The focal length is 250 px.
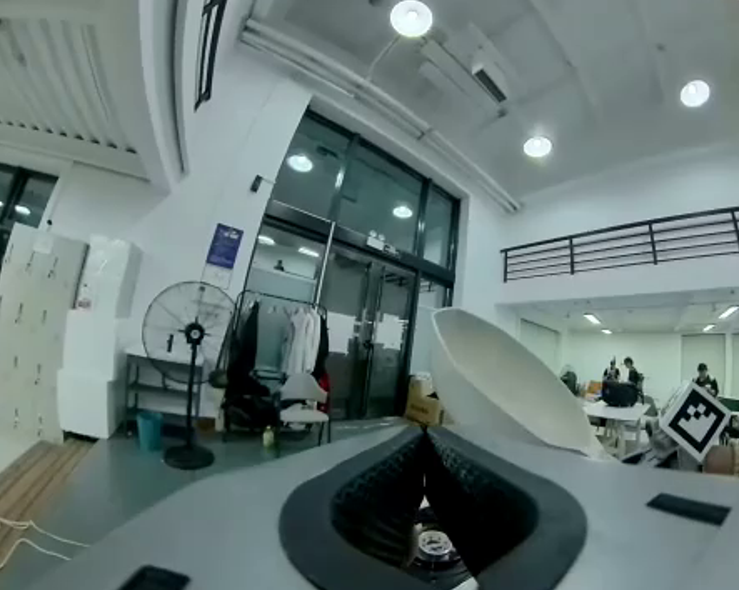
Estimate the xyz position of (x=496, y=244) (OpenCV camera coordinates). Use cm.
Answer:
(317.5, -133.9, 584.1)

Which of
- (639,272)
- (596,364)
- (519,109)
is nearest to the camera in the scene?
(639,272)

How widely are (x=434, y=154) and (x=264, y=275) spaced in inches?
159.07

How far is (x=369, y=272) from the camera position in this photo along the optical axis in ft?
13.838

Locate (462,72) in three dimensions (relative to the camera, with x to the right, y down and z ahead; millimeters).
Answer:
(1316, -3635, 3151)

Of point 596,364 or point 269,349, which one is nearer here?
point 269,349

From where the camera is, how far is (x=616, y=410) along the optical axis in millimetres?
1734

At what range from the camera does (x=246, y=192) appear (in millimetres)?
3005

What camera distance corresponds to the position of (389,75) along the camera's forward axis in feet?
13.132

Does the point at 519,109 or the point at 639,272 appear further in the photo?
the point at 519,109

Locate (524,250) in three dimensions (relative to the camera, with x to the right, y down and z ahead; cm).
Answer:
(378.8, -114.8, 546.7)

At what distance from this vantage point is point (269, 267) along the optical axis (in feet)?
11.253

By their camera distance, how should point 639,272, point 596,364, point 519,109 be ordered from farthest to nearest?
point 596,364 → point 519,109 → point 639,272

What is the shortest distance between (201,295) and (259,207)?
58.20 inches

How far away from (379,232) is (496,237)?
130.94 inches

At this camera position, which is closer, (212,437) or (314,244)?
(212,437)

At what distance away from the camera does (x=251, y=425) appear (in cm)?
249.7

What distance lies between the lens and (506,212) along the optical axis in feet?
20.514

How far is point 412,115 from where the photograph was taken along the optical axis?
3891 mm

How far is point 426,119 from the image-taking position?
15.280ft

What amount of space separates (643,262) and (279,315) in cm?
628.2

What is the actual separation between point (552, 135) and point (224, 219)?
251.01 inches

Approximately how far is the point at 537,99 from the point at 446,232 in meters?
3.473
